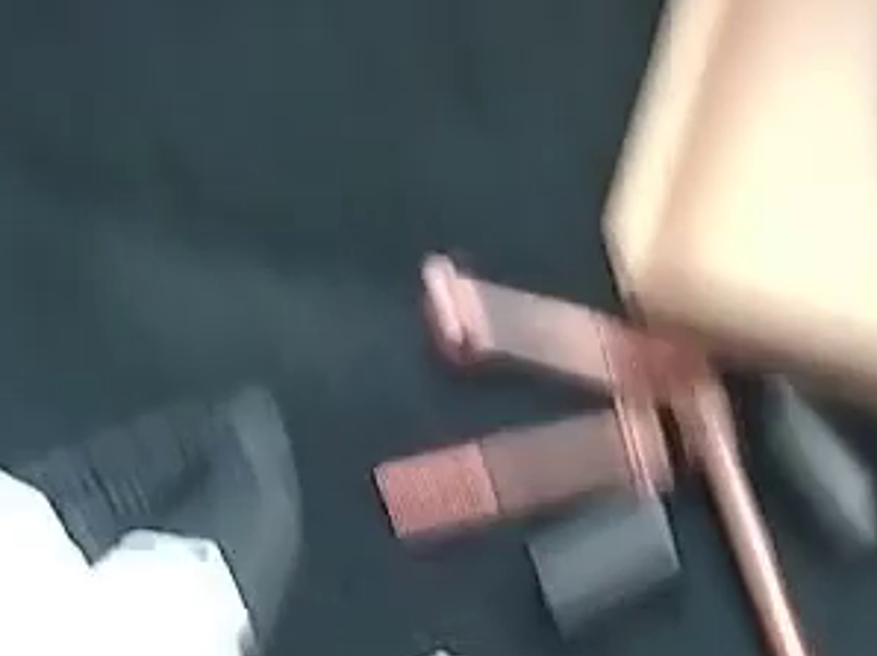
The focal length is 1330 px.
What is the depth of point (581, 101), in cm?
36.3
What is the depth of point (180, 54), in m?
0.386
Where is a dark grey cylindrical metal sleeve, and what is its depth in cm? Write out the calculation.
Location: (610, 557)
Edge pixels: (544, 587), (670, 524)
Size in pixels = √((670 − 544)² + (587 − 524)²) = 141 px
Real size ≈ 3.5 cm
Depth = focal length × real size / size in pixels = 1330 × 3.5 / 141 = 33.0 cm
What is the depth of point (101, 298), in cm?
39.0
